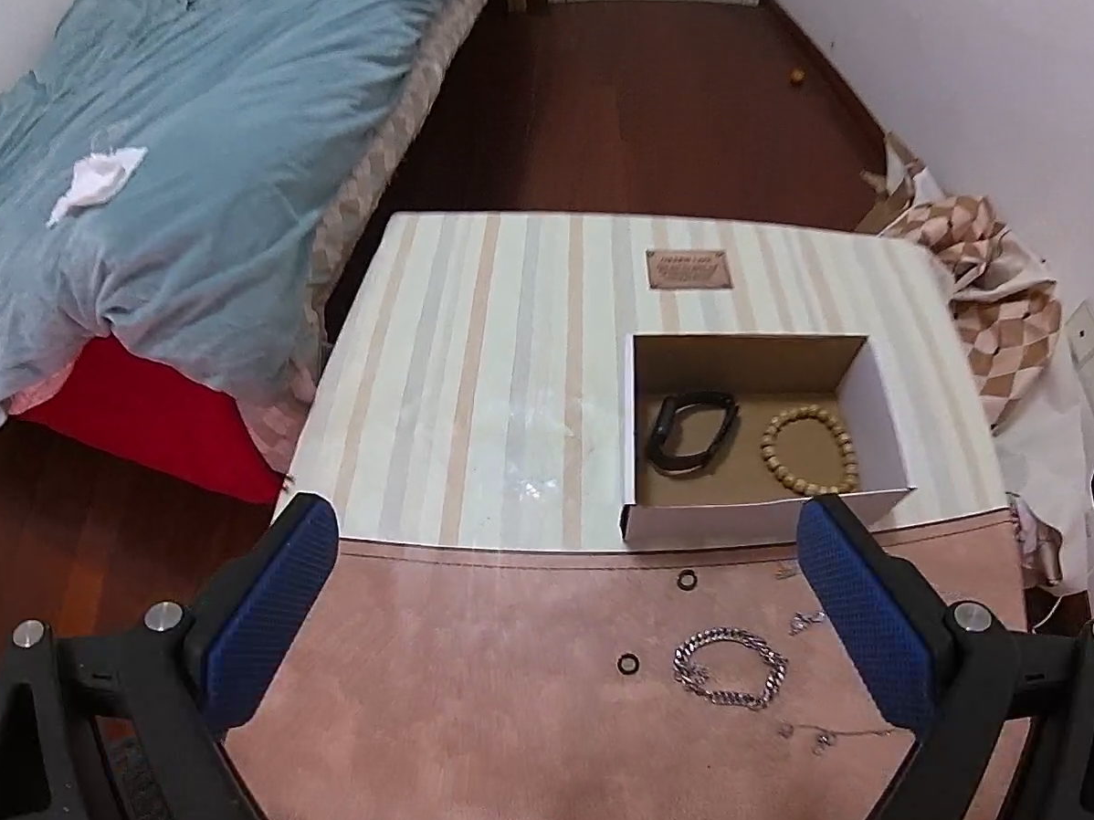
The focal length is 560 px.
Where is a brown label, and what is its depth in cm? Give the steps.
Position in the image: (668, 268)
Edge pixels: (647, 270), (729, 270)
Apparent size = 729 - 647 = 82 px
Actual size ≈ 7.5 cm
Distance from the camera = focal length × actual size / apparent size = 560 × 7.5 / 82 = 51.2 cm
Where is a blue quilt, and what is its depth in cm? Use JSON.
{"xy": [252, 54], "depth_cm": 60.9}
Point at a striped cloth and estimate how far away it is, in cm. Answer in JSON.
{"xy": [466, 413], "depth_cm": 41.8}
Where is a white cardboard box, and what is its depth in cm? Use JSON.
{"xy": [653, 515], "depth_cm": 30.3}
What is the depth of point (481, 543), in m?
0.355
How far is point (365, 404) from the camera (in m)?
0.426
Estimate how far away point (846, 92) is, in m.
1.480
